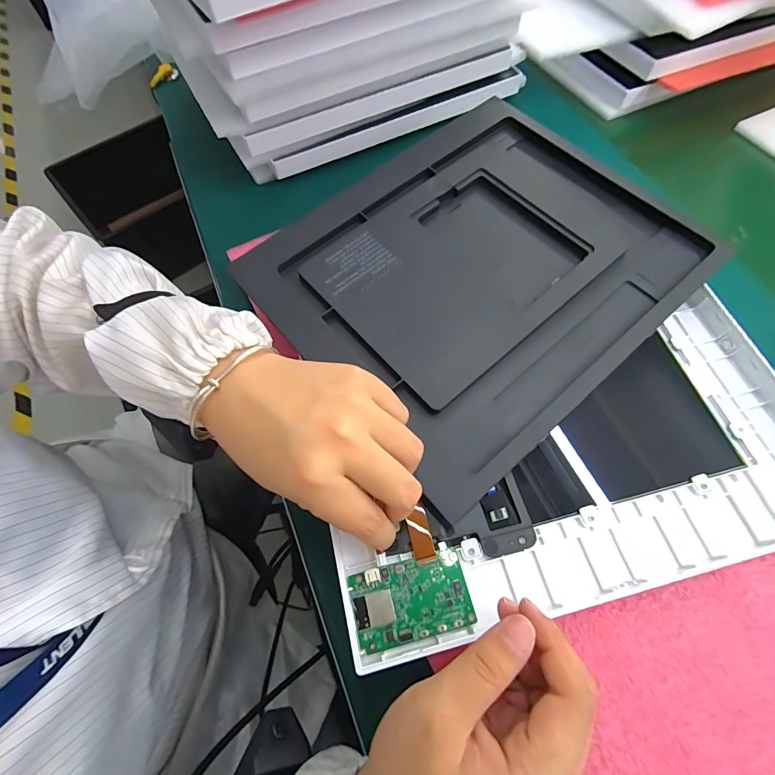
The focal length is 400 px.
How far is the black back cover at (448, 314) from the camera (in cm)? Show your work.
Edge pixels: (435, 518), (721, 244)
True span: about 30.4 cm
Span in pixels = sqrt((721 - 435)^2 + (518 - 244)^2) = 396 px
Depth = focal length * true span / span in pixels = 400 * 30.4 / 396 = 30.7 cm
